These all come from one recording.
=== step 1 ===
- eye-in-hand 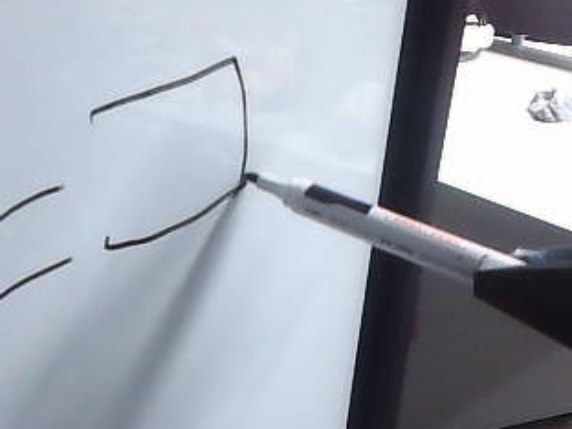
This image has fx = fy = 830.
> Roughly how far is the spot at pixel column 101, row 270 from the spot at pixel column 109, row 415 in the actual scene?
about 2.7 in
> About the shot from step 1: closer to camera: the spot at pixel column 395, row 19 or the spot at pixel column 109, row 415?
the spot at pixel column 109, row 415
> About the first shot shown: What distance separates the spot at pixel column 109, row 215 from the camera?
about 11.9 in
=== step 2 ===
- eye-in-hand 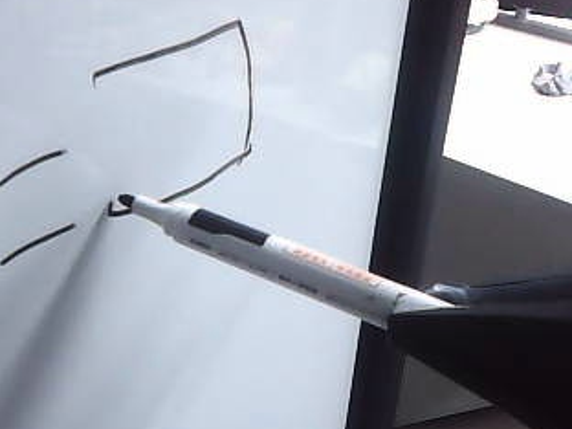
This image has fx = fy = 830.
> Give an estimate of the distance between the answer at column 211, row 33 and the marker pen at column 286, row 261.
about 3.8 in
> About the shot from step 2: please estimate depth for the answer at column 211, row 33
about 12.4 in
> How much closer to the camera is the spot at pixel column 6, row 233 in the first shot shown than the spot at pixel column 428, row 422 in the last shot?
56.1 in
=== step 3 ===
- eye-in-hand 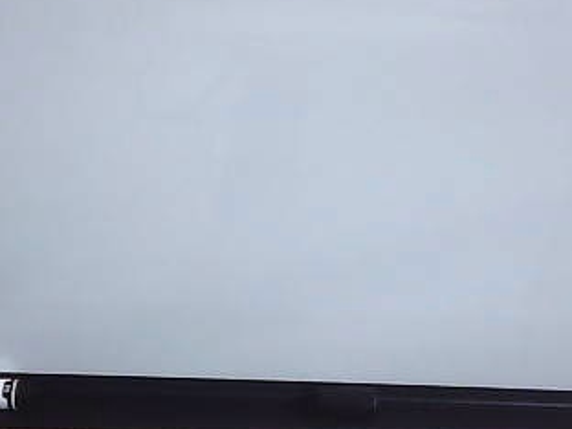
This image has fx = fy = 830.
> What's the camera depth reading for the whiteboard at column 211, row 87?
about 14.5 in
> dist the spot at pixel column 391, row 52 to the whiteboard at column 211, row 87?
about 3.1 in
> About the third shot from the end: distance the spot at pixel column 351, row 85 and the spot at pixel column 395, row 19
about 1.7 in
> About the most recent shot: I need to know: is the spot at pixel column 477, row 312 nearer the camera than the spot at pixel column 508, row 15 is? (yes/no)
no
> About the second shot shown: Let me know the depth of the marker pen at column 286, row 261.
about 10.8 in
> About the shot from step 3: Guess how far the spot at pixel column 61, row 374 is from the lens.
about 17.5 in
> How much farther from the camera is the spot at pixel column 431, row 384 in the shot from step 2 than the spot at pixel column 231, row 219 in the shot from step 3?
48.4 in
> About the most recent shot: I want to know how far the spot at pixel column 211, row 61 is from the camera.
about 14.3 in
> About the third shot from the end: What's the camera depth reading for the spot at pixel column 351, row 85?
about 15.9 in
